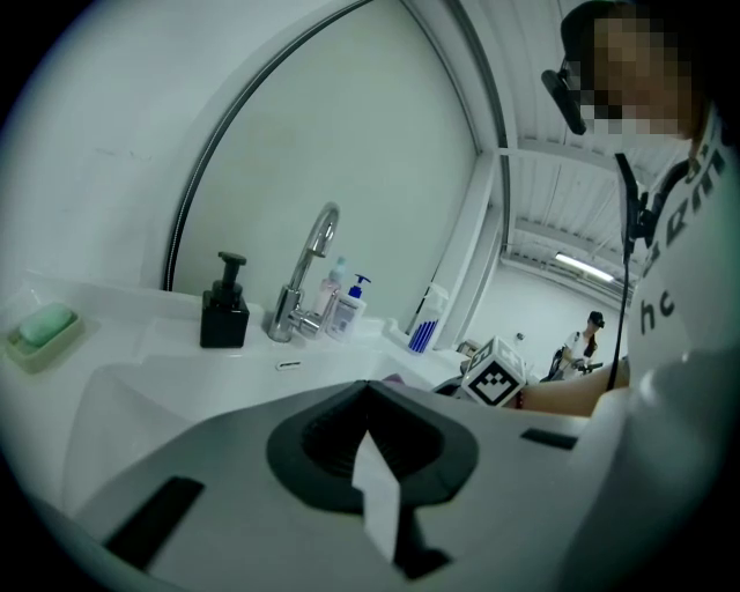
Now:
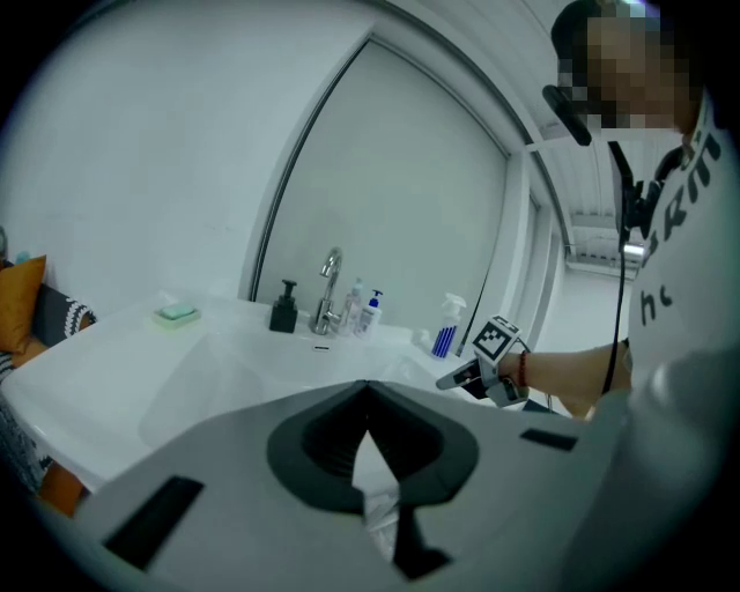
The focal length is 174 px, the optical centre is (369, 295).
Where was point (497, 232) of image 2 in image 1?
[455, 224]
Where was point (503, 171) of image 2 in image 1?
[471, 167]
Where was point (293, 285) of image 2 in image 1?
[239, 263]
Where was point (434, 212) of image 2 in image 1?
[409, 190]
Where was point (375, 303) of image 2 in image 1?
[357, 293]
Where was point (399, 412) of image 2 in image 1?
on the gripper
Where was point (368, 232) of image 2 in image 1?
[339, 197]
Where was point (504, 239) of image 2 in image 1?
[460, 232]
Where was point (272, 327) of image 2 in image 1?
[205, 343]
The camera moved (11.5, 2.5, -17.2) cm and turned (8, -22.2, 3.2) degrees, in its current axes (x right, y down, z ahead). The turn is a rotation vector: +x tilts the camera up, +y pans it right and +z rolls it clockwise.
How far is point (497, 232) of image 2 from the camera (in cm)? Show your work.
In image 1: (455, 224)
Lens distortion: too large to triangulate
Depth ≈ 127.9 cm
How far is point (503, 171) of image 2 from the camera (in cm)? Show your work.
In image 1: (471, 167)
Lens distortion: too large to triangulate
Depth ≈ 119.2 cm
